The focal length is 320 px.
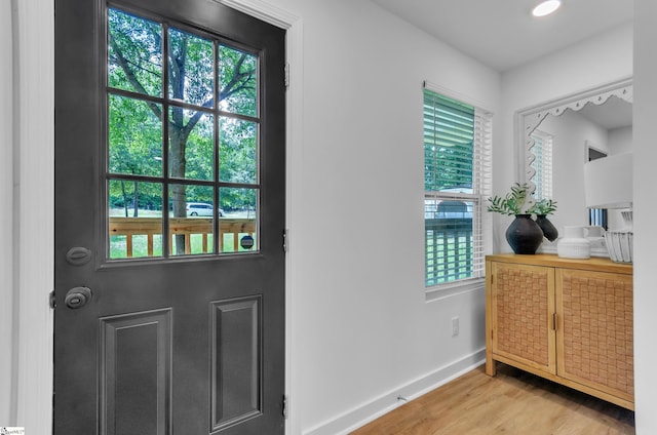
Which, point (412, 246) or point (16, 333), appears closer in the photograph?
point (16, 333)

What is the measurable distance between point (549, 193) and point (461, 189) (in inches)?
29.2

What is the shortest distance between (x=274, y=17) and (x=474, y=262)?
2.30 m

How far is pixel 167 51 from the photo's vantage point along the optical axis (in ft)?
4.23

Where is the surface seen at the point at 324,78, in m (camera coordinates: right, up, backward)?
(-0.02, 0.74, -1.71)

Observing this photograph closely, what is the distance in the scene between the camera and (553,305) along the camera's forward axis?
2.10m

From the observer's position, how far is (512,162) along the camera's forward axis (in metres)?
2.79

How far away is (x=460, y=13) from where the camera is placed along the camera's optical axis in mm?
2070

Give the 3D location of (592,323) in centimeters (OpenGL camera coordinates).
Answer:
(159, -64, -193)

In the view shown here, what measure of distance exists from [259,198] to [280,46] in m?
0.75

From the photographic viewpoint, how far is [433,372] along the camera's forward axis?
7.40ft

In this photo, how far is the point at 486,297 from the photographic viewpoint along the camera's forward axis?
2479 mm

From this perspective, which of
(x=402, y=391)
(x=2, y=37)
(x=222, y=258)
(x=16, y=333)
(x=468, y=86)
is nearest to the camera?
(x=2, y=37)

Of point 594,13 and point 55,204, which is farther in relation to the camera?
point 594,13

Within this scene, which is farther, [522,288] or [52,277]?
[522,288]

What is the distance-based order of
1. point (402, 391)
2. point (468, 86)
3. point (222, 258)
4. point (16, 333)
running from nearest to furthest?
point (16, 333)
point (222, 258)
point (402, 391)
point (468, 86)

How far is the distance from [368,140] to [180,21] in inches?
42.9

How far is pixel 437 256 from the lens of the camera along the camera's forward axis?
7.87 feet

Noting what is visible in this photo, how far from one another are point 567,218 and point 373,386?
1971 mm

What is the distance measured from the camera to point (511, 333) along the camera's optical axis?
232cm

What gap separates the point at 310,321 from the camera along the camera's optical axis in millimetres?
1655

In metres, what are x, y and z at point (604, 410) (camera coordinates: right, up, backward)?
(1.69, -1.19, -1.96)

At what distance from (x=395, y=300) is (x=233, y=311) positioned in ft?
3.48
